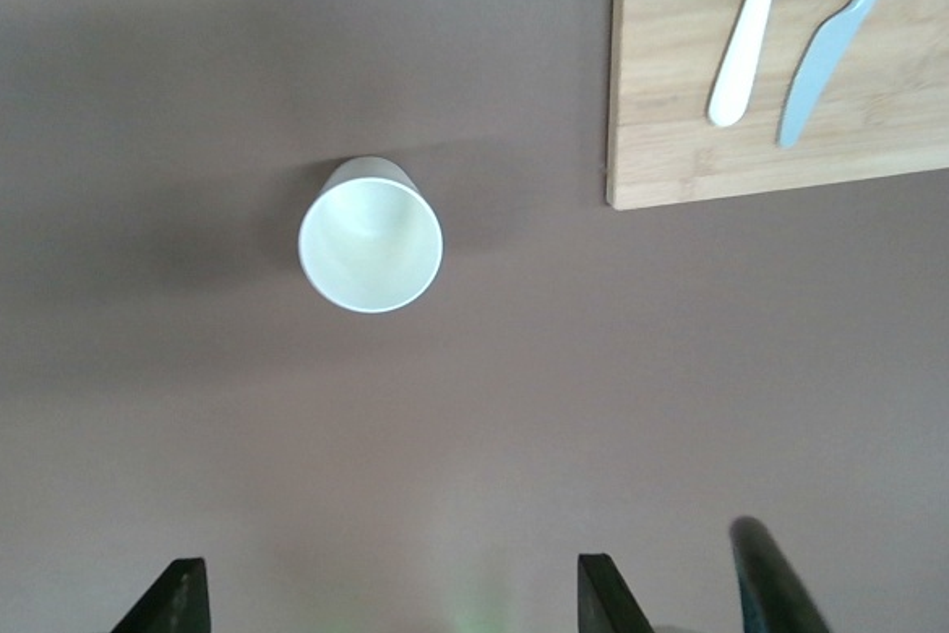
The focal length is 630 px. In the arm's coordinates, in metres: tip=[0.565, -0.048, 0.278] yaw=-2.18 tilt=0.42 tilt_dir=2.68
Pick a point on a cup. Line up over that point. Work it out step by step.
Cup: at (370, 244)
Going straight down, the gripper lands at: (381, 212)
Offset right in the image ≈ -0.007 m
Offset up in the image ≈ -0.020 m
Image right, in the arm's axes = (cos(yaw), sin(yaw)) = (cos(-2.18), sin(-2.18)) = (-0.572, -0.820)
Image up, in the arm's axes = (-sin(yaw), cos(yaw)) = (0.820, -0.572)
Move = offset right × image right + offset up × image up = -0.007 × (-0.572, -0.820) + (-0.020) × (0.820, -0.572) = (-0.012, 0.017) m
Target = tip + move = (0.565, -0.048) + (-0.012, 0.017) = (0.553, -0.031) m
Distance to move = √((-0.012)² + 0.017²) = 0.021 m
Already lined up (within 0.02 m)? 0.021 ≥ 0.02, so no
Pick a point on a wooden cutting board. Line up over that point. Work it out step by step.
Wooden cutting board: at (878, 122)
Going straight down, the gripper lands at: (381, 212)
Offset right in the image ≈ 0.317 m
Offset up in the image ≈ 0.047 m
Image right, in the arm's axes = (cos(yaw), sin(yaw)) = (cos(-2.18), sin(-2.18)) = (-0.572, -0.820)
Image up, in the arm's axes = (-sin(yaw), cos(yaw)) = (0.820, -0.572)
Move = offset right × image right + offset up × image up = 0.317 × (-0.572, -0.820) + 0.047 × (0.820, -0.572) = (-0.143, -0.287) m
Target = tip + move = (0.565, -0.048) + (-0.143, -0.287) = (0.422, -0.335) m
Distance to move = √((-0.143)² + (-0.287)²) = 0.321 m
Already lined up (within 0.02 m)? 0.321 ≥ 0.02, so no
